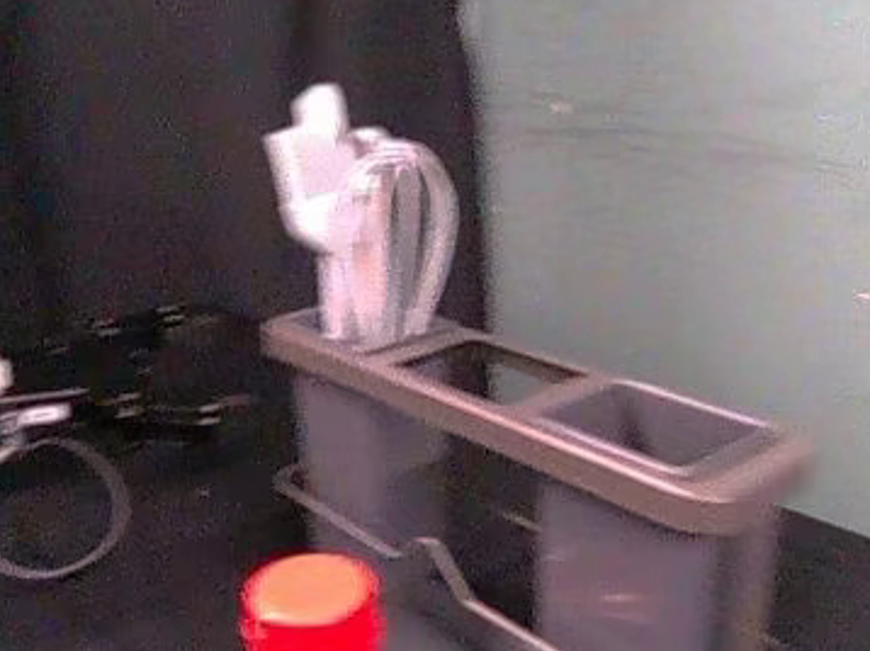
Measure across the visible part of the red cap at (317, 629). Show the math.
Real span ≈ 3.2 cm
Opposite edges: (241, 629), (380, 629)
Span in pixels = 380 - 241 = 139 px
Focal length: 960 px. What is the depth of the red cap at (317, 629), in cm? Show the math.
Depth = focal length × real span / span in pixels = 960 × 3.2 / 139 = 22.1 cm
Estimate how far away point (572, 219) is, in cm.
100.2
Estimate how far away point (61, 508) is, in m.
0.625
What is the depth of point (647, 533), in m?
0.297
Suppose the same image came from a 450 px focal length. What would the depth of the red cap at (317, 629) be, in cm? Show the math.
Depth = focal length × real span / span in pixels = 450 × 3.2 / 139 = 10.4 cm
